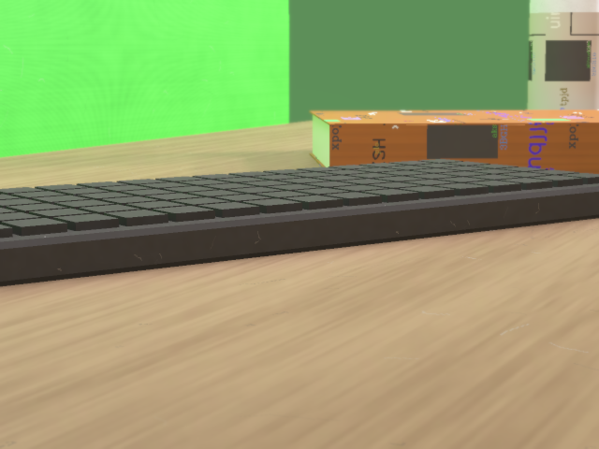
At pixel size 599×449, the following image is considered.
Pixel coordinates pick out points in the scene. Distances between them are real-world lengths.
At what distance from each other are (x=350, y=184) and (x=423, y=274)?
123mm

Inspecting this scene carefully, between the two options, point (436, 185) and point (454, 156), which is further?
point (454, 156)

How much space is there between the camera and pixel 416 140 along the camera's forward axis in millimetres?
763

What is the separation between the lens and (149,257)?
439 millimetres

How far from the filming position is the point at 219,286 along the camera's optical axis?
0.410 meters

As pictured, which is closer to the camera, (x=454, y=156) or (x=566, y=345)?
(x=566, y=345)

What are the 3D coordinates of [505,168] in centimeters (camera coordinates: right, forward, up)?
(9.6, 62.0, 2.6)

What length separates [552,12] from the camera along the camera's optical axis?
0.942 meters

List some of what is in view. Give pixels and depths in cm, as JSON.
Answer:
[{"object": "keyboard", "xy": [271, 214], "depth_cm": 47.5}]

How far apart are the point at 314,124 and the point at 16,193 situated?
1.311ft

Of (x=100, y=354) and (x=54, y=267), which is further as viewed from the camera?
(x=54, y=267)

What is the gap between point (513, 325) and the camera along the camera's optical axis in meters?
0.353

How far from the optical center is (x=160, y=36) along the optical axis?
1.189 m

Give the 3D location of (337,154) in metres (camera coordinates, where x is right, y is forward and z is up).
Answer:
(0.022, 0.761, 0.040)

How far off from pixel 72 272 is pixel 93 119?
2.275 ft

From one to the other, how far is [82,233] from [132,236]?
17 mm

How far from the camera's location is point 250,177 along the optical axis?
23.09 inches

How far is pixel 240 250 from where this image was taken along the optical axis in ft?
1.510
